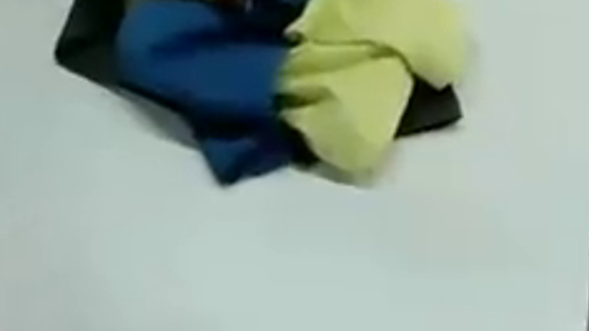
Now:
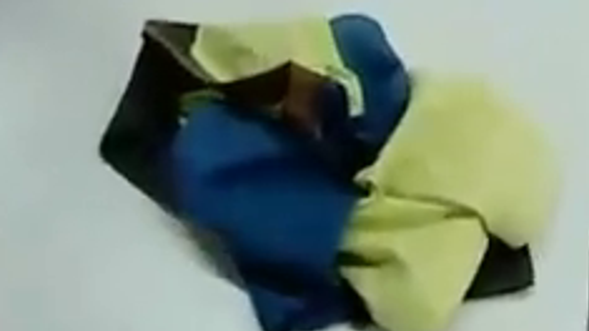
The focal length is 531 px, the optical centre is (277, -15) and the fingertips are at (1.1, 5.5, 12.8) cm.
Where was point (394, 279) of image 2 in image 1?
[329, 113]
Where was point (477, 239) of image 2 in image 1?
[402, 78]
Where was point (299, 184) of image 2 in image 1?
[235, 44]
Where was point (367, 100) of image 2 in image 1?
out of view
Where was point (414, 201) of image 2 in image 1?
[340, 46]
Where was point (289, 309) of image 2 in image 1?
[238, 152]
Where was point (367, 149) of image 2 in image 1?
[293, 9]
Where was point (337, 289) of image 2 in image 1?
[279, 129]
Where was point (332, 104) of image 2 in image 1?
out of view
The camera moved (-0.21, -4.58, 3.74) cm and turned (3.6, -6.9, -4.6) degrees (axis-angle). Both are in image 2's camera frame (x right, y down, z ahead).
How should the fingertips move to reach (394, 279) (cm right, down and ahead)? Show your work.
Match in image 1: (329, 113)
Lens distortion: too large to triangulate
Estimated depth ≈ 19.3 cm
Right of the camera ≈ 4.9 cm
Down from the camera ≈ 12.3 cm
From the fingertips = (right, down, depth) − fingertips = (4.9, 12.3, 19.3) − (1.1, 5.5, 12.8) = (3.8, 6.8, 6.5) cm
Between the fingers? no
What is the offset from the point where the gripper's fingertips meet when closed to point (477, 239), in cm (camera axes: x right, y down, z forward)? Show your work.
Match in image 1: (402, 78)
Lens distortion: too large to triangulate
Estimated depth ≈ 20.5 cm
Right of the camera ≈ 8.9 cm
Down from the camera ≈ 11.3 cm
From the fingertips = (right, down, depth) − fingertips = (8.9, 11.3, 20.5) − (1.1, 5.5, 12.8) = (7.8, 5.8, 7.7) cm
Between the fingers? no
